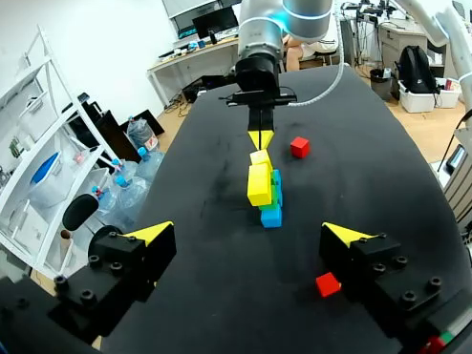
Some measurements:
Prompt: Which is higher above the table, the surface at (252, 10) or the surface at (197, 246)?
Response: the surface at (252, 10)

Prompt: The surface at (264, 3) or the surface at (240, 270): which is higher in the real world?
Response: the surface at (264, 3)

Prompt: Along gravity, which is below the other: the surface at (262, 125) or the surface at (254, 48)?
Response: the surface at (262, 125)

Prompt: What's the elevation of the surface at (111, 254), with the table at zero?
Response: 26.6 cm

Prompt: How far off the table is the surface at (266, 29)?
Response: 26.1 cm

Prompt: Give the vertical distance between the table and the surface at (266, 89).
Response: 16.4 cm

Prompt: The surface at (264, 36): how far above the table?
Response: 25.0 cm

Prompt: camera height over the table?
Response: 31.7 cm

